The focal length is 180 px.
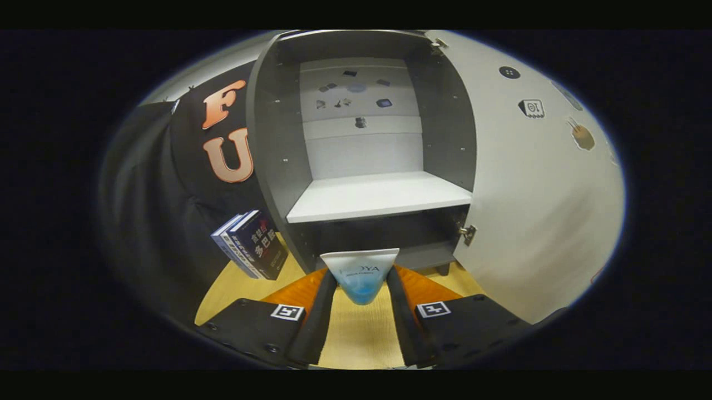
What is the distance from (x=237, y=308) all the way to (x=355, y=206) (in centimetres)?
28.6

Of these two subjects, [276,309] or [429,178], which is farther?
[429,178]

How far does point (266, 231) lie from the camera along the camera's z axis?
0.49 metres

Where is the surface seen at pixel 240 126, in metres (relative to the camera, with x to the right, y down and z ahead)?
(-0.496, -0.382, 0.555)

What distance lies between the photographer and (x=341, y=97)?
0.47 metres

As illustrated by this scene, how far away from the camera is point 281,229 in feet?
0.94

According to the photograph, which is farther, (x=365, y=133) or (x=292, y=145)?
(x=365, y=133)

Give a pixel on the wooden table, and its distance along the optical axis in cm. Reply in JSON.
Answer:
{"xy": [245, 278], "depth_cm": 48.9}

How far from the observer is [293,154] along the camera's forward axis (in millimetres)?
386

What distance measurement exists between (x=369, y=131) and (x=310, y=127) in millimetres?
182

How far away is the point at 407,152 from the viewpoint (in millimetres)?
554

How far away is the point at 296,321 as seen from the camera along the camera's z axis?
0.211ft

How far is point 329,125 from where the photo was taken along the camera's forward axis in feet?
1.63

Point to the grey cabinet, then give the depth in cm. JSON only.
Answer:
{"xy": [275, 144], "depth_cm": 28.1}

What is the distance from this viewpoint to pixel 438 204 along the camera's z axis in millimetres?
329

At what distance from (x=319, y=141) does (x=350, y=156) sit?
0.11m

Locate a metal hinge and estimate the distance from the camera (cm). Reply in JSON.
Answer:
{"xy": [467, 233], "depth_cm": 36.1}

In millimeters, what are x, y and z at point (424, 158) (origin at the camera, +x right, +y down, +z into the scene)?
(210, -184, 556)

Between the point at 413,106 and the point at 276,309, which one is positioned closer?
the point at 276,309

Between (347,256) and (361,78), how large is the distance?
608 millimetres
